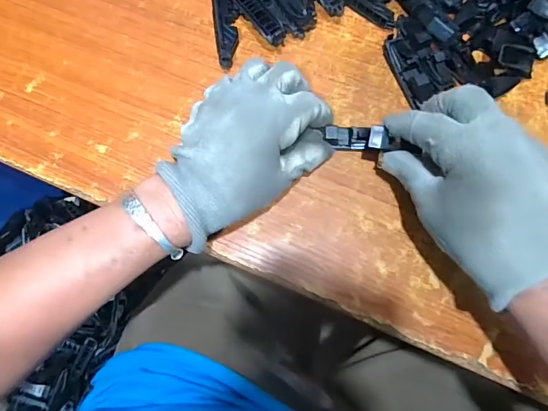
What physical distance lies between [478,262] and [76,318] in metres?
0.252

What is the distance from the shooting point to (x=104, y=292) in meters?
0.270

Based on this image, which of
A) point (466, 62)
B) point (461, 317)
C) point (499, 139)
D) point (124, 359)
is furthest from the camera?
point (124, 359)

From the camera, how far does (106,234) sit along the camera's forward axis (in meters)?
0.263

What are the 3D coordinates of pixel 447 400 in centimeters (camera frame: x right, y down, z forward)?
(16.2, 18.0, 41.7)

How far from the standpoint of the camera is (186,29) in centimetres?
35.8

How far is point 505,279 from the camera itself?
0.244 m

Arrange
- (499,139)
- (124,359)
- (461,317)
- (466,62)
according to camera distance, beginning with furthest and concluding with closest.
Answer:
(124,359)
(466,62)
(461,317)
(499,139)

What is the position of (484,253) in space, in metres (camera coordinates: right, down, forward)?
(0.120, 0.026, 0.248)

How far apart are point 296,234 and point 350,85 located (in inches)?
5.38

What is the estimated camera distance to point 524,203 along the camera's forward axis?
23.5cm

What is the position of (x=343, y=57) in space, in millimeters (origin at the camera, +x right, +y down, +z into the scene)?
(61, -131, 353)

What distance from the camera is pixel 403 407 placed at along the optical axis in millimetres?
413

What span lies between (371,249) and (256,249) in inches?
3.42

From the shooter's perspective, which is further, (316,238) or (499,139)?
(316,238)

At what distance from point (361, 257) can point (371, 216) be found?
0.033m

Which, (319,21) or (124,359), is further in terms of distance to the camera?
(124,359)

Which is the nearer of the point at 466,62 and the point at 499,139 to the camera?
the point at 499,139

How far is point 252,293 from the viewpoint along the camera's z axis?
1.312 feet

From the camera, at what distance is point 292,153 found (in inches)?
11.92

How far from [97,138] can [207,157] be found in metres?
0.126

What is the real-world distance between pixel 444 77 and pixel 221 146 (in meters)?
0.198

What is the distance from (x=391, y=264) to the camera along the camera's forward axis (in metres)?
0.318
